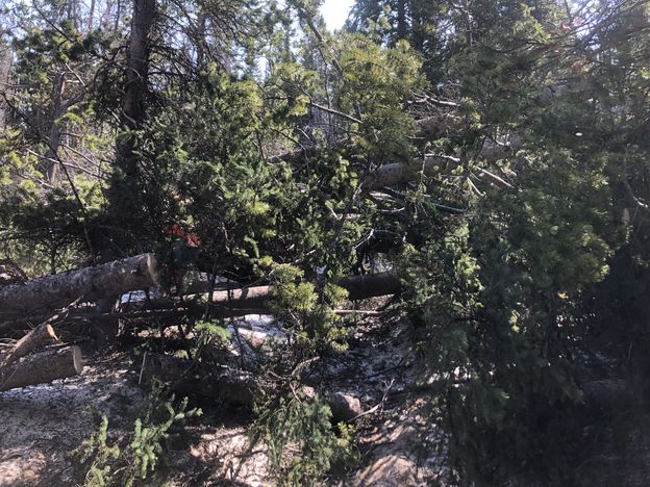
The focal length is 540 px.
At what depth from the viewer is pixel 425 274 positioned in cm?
418

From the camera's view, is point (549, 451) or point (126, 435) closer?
point (549, 451)

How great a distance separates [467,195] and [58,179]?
584cm

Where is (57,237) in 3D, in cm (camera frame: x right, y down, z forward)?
(-266, -6, 540)

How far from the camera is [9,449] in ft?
13.8

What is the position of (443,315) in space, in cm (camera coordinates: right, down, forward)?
(83, 51, 380)

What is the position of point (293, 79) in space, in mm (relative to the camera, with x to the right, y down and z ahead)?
(-314, -1620, 5360)

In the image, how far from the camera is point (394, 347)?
6.34 m

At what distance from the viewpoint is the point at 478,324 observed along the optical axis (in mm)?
3759

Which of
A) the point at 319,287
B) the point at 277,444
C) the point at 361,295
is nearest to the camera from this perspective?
the point at 277,444

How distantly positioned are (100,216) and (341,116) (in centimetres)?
256

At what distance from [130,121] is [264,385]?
10.4 ft

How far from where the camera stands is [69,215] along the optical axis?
208 inches

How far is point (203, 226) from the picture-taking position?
4935 mm

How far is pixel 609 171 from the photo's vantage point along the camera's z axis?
11.6 feet

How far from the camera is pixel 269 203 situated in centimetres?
495

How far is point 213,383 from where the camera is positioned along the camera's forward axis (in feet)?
16.0

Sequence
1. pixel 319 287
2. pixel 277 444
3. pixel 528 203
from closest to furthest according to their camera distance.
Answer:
1. pixel 528 203
2. pixel 277 444
3. pixel 319 287

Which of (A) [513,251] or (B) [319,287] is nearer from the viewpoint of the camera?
(A) [513,251]

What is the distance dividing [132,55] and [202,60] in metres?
0.77

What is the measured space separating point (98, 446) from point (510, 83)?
423cm

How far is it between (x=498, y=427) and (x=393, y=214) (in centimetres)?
276

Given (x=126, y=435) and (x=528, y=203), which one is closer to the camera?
(x=528, y=203)
